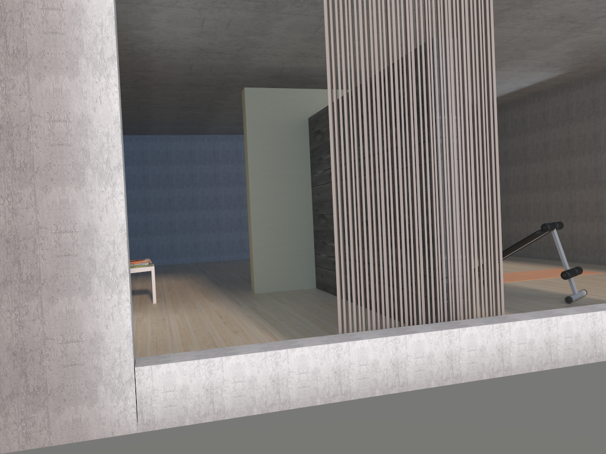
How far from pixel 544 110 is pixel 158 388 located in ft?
26.4

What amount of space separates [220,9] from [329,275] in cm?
308

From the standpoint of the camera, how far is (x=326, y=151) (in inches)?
235

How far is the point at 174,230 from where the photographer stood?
11268mm

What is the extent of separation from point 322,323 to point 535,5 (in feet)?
11.5

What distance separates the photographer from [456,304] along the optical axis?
319cm

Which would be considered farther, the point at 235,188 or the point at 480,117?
the point at 235,188

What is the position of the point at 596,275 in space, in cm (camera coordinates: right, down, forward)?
(368, 61, 657)

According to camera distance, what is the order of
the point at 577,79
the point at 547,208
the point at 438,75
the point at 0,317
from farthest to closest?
the point at 547,208, the point at 577,79, the point at 438,75, the point at 0,317

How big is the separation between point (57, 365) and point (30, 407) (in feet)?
0.69

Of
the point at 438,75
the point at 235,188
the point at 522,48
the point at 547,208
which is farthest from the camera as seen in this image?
the point at 235,188

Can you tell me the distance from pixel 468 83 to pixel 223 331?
267 cm

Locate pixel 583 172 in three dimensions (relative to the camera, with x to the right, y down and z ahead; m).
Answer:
(4.20, -0.81, 7.86)

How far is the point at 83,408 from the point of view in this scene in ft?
7.87

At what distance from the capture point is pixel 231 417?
2598 millimetres

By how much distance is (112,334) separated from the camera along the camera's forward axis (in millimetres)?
2432

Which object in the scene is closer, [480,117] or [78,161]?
[78,161]

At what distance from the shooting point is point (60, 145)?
236 centimetres

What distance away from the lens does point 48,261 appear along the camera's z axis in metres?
2.35

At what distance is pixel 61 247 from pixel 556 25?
5.25m

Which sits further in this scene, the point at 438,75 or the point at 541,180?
the point at 541,180

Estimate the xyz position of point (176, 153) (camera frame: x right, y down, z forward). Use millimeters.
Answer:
(-2724, -1581, 11263)

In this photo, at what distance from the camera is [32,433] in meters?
2.34
